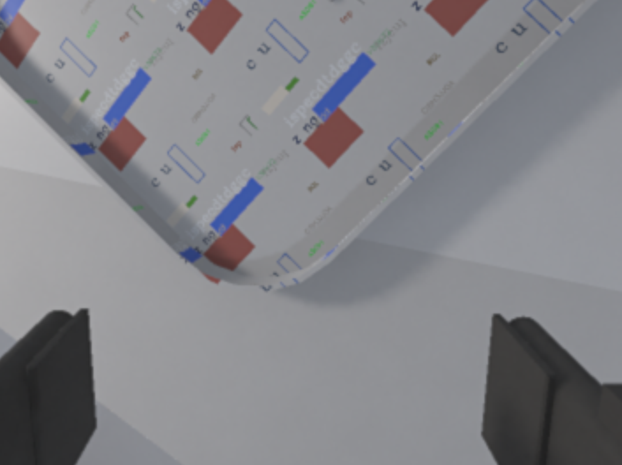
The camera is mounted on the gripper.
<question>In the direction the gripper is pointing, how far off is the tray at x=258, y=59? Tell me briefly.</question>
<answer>About 250 mm along the axis.</answer>
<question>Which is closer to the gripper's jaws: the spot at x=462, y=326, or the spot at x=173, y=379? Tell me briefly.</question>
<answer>The spot at x=462, y=326.</answer>
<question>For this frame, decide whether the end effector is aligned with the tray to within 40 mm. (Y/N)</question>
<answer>N</answer>
